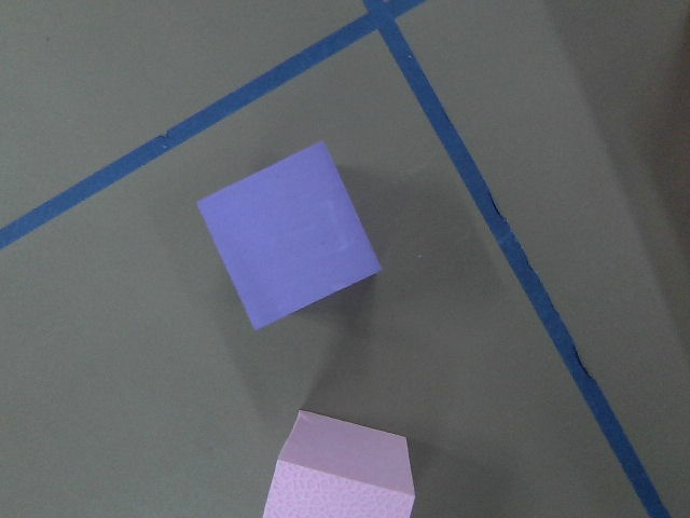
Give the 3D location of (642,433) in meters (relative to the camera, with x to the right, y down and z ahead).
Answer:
(0.155, 0.090, 0.261)

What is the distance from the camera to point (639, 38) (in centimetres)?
25.3

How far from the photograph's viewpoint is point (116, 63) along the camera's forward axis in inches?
10.56

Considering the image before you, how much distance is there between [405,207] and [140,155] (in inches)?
5.72

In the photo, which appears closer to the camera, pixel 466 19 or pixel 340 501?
pixel 340 501

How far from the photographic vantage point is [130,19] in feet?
0.875

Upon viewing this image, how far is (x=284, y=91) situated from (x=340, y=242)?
10.7 cm

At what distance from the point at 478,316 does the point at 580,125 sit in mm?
111

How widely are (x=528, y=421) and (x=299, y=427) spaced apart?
12.1 centimetres

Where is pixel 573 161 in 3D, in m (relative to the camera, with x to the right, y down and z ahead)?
(0.117, -0.051, 0.257)

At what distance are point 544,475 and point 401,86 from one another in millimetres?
218

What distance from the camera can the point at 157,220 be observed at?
0.888ft

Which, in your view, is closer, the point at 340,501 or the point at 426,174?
the point at 340,501

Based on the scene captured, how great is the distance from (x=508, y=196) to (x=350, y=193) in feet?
0.268

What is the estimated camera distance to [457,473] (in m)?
0.267

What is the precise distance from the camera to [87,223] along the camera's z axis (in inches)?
10.75

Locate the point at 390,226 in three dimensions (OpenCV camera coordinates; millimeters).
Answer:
(24, -18, 264)

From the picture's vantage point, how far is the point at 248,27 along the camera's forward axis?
10.38 inches

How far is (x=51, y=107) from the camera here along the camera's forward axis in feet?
0.890

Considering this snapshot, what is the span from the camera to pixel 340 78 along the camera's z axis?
0.262m
